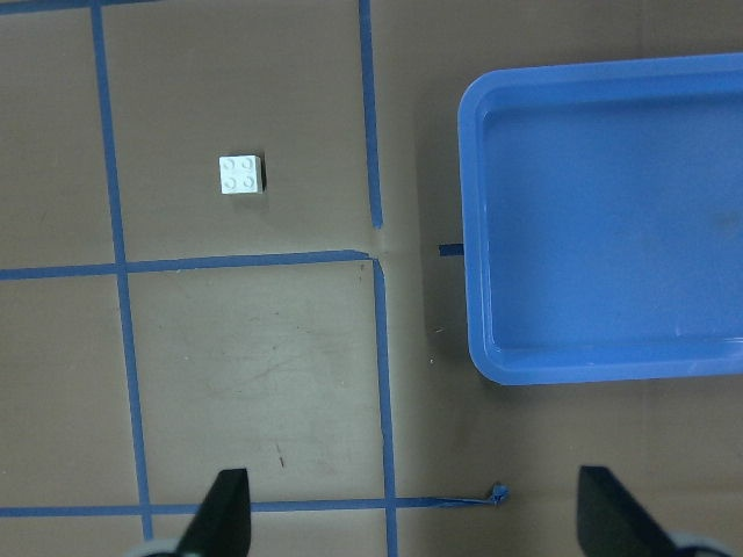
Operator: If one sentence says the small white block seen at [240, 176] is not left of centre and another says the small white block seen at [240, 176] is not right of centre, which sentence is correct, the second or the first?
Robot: the second
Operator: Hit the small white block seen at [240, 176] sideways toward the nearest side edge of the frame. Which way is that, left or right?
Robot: left
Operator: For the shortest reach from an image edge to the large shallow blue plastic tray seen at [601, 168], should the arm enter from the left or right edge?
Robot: right
